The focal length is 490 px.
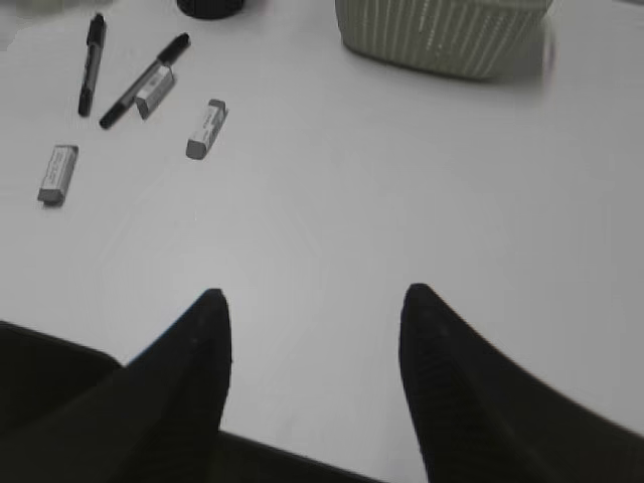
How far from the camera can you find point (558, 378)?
327 mm

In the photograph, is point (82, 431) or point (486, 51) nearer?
point (82, 431)

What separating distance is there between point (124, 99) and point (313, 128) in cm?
16.7

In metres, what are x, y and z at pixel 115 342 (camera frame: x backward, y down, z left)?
(-0.326, 0.078, 0.137)

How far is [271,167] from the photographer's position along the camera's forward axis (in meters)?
0.412

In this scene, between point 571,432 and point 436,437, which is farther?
point 436,437

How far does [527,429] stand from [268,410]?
26.4 cm

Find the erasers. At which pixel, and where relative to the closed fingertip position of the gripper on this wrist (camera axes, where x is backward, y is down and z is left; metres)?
(206, 130), offset (-0.294, -0.103, 0.097)

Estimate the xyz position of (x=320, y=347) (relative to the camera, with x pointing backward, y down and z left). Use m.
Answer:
(-0.330, 0.083, 0.002)

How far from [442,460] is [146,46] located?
0.487 meters

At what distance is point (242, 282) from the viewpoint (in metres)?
0.354

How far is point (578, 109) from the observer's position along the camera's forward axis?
0.469m

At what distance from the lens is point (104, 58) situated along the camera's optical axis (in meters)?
0.472

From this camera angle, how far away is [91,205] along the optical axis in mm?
383

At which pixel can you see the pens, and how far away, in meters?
(90,62), 0.456 meters

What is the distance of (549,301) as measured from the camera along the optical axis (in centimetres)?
35.8

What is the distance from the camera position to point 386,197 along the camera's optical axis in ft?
1.318

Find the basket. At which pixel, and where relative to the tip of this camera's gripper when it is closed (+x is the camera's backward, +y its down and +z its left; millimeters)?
(444, 34), offset (-318, -192, -107)

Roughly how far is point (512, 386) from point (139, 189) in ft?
1.198
